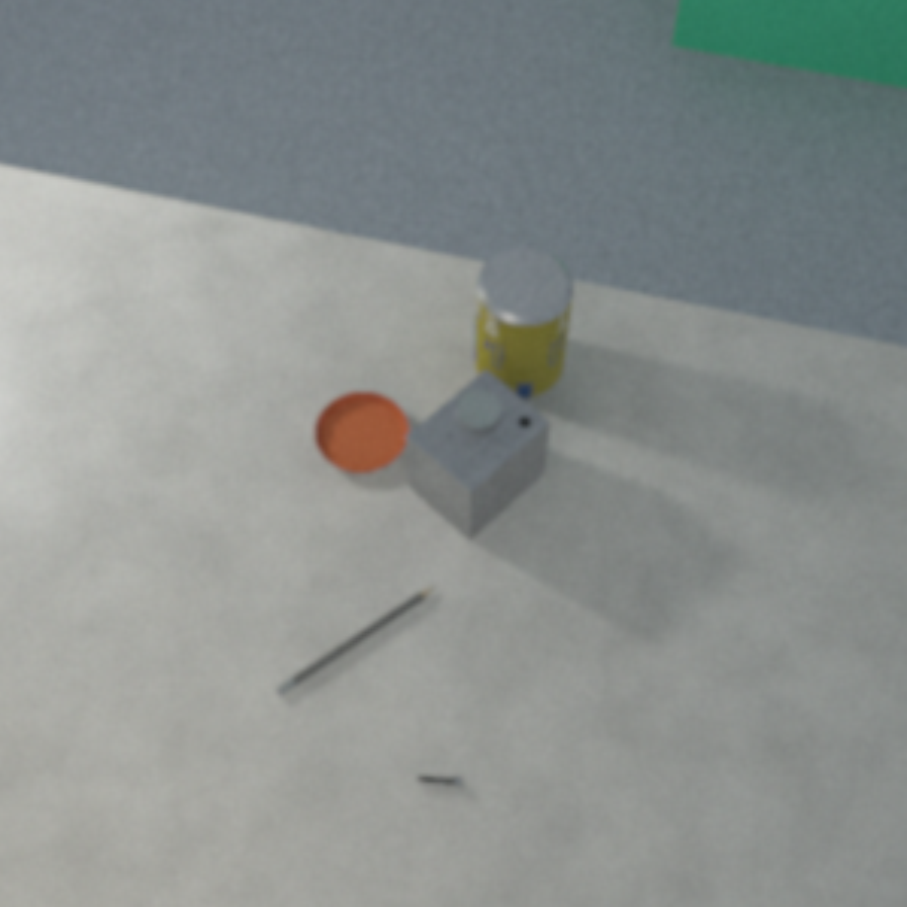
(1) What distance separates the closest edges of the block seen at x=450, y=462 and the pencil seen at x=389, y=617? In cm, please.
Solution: 5 cm
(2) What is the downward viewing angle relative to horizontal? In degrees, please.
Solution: 59°
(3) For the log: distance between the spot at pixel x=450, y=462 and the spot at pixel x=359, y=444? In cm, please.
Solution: 12 cm
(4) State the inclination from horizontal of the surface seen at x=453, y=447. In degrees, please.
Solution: 2°
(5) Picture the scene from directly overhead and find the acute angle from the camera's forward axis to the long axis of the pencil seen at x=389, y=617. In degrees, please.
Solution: 53°
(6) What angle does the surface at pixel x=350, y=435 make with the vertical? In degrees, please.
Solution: 90°
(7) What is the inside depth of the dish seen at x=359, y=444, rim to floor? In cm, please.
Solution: 1 cm
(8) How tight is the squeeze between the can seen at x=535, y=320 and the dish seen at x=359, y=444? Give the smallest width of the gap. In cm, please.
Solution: 7 cm
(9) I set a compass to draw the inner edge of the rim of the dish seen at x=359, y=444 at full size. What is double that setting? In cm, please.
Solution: 7 cm
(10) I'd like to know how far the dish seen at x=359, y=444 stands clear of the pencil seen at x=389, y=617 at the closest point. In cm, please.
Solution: 11 cm
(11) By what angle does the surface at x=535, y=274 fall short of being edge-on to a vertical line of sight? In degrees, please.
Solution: 90°
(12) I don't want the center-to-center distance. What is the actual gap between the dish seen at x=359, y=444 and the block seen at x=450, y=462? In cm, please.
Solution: 2 cm
